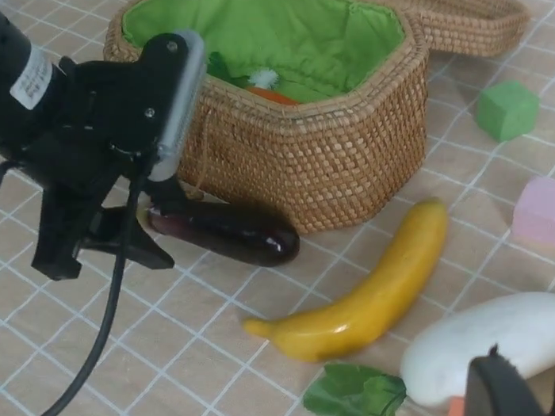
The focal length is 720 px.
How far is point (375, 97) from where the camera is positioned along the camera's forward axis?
516 mm

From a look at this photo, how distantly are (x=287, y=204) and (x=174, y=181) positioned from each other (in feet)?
0.38

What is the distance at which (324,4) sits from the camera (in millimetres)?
622

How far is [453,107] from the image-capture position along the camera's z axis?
0.68 meters

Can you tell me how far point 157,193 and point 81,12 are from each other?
0.51 m

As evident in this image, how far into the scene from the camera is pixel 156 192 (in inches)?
19.08

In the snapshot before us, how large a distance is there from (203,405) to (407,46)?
0.985 ft

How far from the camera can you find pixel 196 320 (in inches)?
21.77

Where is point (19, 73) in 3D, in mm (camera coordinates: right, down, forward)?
(-130, -68, 362)

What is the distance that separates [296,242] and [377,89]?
13.3 centimetres

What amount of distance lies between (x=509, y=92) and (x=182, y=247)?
0.31 metres

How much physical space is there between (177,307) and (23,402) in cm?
13.4

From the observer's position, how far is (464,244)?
0.57m

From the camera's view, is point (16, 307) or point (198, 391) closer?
point (198, 391)

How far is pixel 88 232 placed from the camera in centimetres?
41.6

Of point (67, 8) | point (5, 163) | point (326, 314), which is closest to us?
point (5, 163)

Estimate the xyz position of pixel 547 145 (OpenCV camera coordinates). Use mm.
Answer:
(231, -53, 630)

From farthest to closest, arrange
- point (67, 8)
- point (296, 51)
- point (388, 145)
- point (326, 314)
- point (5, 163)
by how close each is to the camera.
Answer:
point (67, 8)
point (296, 51)
point (388, 145)
point (326, 314)
point (5, 163)

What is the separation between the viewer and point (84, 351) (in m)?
0.55

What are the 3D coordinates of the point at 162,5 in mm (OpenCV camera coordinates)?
(-102, -180, 645)

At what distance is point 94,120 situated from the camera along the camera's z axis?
38.9 centimetres

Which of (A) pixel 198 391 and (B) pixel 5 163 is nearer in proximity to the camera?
(B) pixel 5 163

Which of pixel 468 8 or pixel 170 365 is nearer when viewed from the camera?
pixel 170 365
